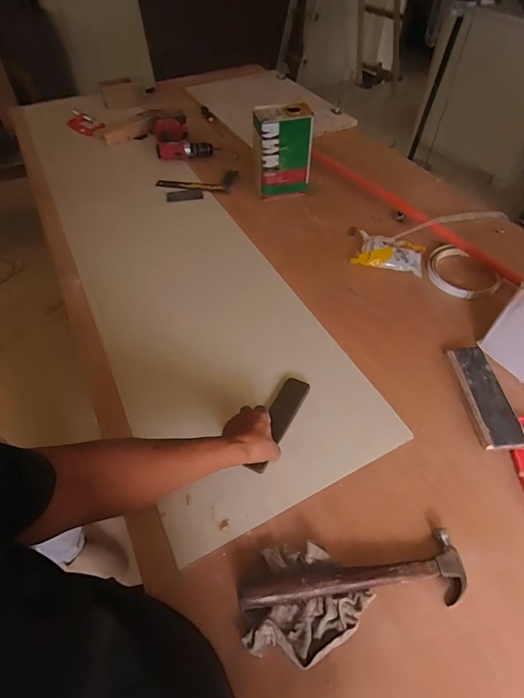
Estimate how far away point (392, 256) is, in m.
0.959
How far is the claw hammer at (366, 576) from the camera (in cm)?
54.3
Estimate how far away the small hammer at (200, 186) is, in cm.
124.0
